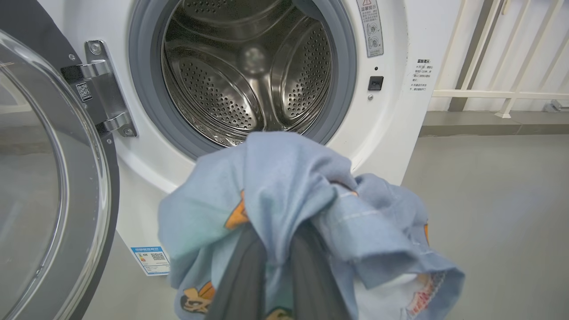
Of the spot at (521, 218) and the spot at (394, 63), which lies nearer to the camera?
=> I'd say the spot at (394, 63).
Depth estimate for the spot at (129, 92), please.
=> That's 29.8 centimetres.
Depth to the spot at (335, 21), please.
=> It's 28.2 centimetres away.
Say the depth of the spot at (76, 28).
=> 24.6 centimetres, roughly.
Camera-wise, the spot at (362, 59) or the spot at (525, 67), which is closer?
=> The spot at (362, 59) is closest.
